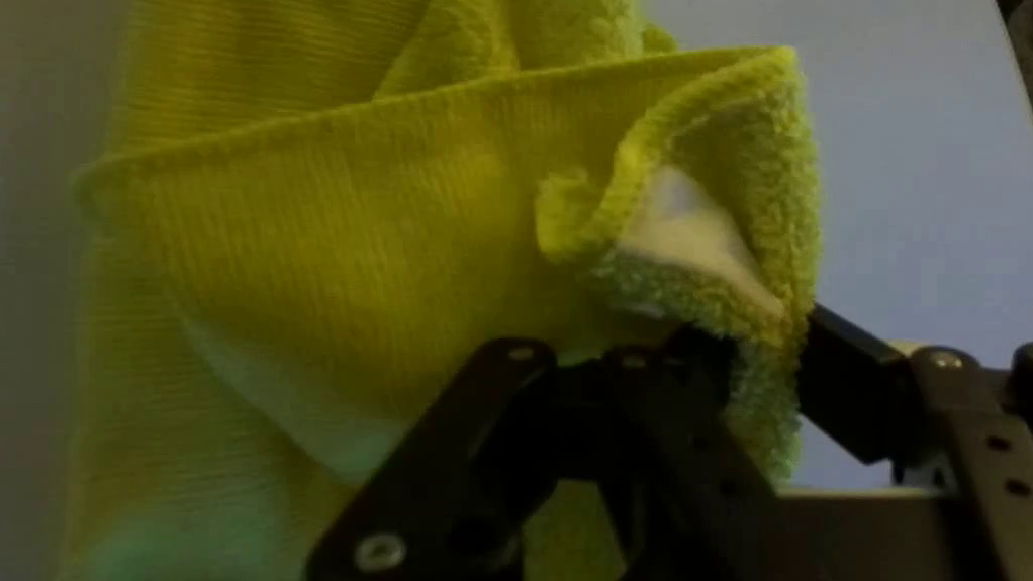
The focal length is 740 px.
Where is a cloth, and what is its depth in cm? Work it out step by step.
Location: (372, 208)
Opposite edges: (86, 217), (819, 217)
Span in pixels = 819 - 86 = 733 px
True span ≈ 13.3 cm
Distance from the camera = focal length * true span / span in pixels = 740 * 13.3 / 733 = 13.4 cm
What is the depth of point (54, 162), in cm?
15.1
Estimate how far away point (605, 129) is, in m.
0.147
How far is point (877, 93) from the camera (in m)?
0.225
